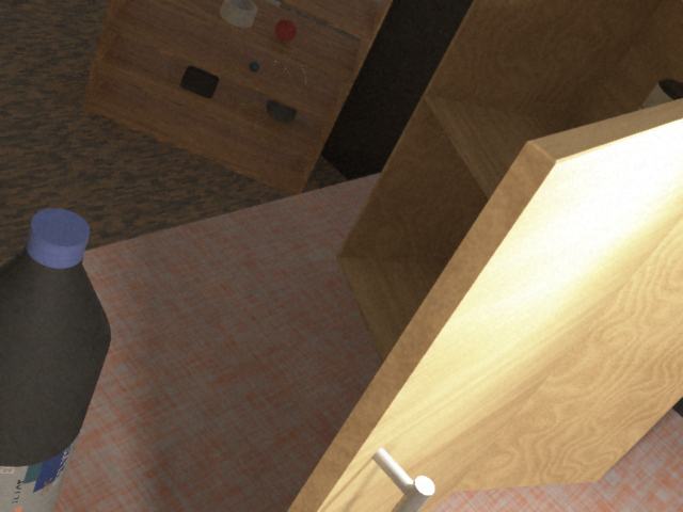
The distance from the camera to the surface at (467,463) is 30 inches.
Seen from the camera, the surface at (434,262) lies further off than the surface at (636,54) by about 7 inches.
Comparing the surface at (100,133) and the surface at (624,36), the smaller distance from the camera belongs to the surface at (624,36).
The surface at (121,32) and the surface at (624,36) are 68 inches apart.
The camera is separated from the surface at (121,32) by 92 inches.
